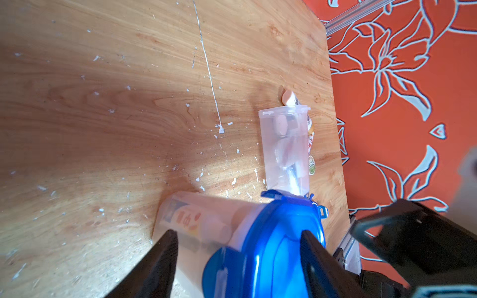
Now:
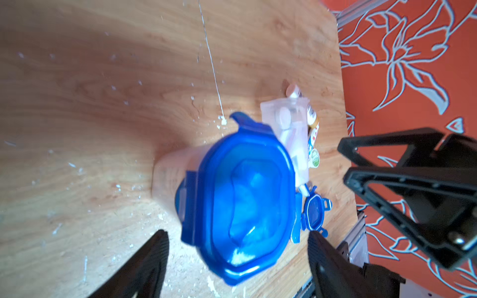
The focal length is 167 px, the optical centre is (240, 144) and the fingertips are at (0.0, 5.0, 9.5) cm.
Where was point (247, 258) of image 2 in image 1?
out of view
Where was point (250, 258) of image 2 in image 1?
out of view
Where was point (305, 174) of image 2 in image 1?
[303, 183]
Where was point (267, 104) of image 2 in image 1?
[265, 111]
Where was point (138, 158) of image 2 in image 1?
[126, 175]
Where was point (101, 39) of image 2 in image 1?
[82, 37]
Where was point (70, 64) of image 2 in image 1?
[42, 65]
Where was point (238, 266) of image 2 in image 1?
out of view
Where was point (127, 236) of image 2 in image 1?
[112, 269]
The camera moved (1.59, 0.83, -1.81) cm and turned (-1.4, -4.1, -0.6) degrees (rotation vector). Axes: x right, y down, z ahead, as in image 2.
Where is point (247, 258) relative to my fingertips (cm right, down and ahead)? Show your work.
Match in image 1: out of view, so can't triangulate
Depth by eye ≈ 9.9 cm
Right of the camera ≈ 0.4 cm
Down from the camera ≈ 6.3 cm
Offset = (right, down, depth) − fingertips = (0.4, 6.3, 9.9) − (0.0, 5.0, 9.5) = (0.4, 1.3, 0.4) cm
If I closed now, would that point be between the fingertips? maybe
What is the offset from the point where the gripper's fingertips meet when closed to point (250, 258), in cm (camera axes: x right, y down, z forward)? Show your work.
Match in image 1: out of view, so can't triangulate
Depth by eye ≈ 10.0 cm
Right of the camera ≈ 0.6 cm
Down from the camera ≈ 6.4 cm
Offset = (right, down, depth) − fingertips = (0.6, 6.4, 10.0) − (0.0, 5.0, 9.5) = (0.6, 1.4, 0.5) cm
If I closed now, would that point be between the fingertips? maybe
